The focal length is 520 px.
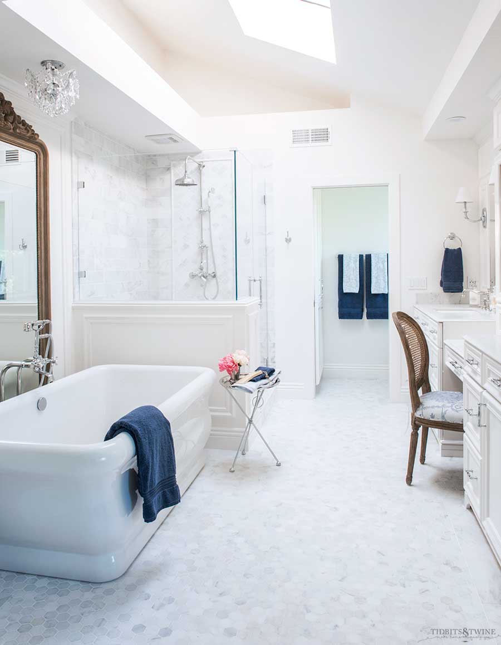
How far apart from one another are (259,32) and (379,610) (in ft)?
12.9

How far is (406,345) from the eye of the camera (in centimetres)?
281

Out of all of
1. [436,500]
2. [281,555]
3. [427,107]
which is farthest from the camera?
[427,107]

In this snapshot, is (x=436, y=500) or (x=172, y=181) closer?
(x=436, y=500)

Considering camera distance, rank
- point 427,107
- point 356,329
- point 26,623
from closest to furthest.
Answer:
point 26,623, point 427,107, point 356,329

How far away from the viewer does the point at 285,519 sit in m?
2.44

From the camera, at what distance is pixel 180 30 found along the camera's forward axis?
4359 millimetres

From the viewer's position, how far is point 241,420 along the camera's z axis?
3.46 m

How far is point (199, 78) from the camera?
4.97 meters

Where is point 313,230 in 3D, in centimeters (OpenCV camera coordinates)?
(57, -84, 477)

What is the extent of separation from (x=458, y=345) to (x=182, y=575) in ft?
6.12

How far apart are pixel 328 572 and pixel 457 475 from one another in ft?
4.07

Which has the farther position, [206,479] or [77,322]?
[77,322]

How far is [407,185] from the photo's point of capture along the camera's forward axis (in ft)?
14.9

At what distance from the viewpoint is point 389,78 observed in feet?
12.7

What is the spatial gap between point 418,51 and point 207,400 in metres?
2.52

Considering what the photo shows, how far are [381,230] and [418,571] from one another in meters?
4.24

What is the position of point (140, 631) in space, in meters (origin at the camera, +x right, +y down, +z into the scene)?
(-0.35, 0.99, 1.68)

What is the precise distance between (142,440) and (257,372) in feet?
4.38

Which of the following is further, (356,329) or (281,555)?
(356,329)

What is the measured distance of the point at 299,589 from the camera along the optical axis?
1.89 meters

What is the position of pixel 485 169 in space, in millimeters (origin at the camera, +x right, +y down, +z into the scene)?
(1867, -1216, 4164)

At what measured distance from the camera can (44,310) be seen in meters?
3.23
